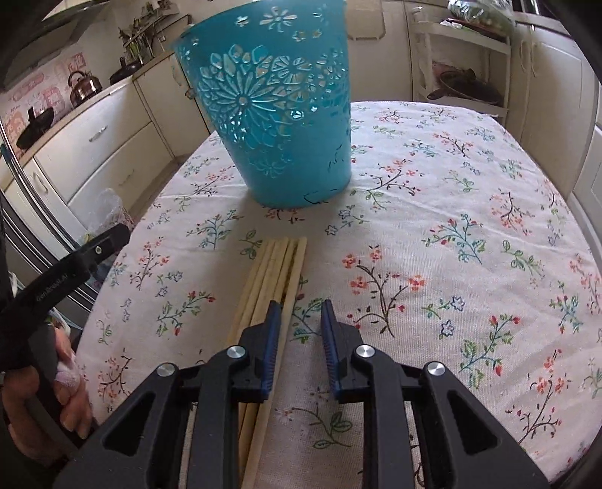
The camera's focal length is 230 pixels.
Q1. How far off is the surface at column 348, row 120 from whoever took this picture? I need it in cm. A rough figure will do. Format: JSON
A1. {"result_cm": 16}

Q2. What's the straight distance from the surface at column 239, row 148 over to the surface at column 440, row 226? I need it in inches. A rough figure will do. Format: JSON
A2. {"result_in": 6}

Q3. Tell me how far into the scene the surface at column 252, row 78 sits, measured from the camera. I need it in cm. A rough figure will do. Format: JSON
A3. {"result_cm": 10}

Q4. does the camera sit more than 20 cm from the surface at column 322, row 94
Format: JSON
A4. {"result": false}

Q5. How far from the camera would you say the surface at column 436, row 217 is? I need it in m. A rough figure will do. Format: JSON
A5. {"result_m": 0.15}

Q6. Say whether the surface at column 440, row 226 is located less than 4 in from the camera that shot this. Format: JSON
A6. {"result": false}

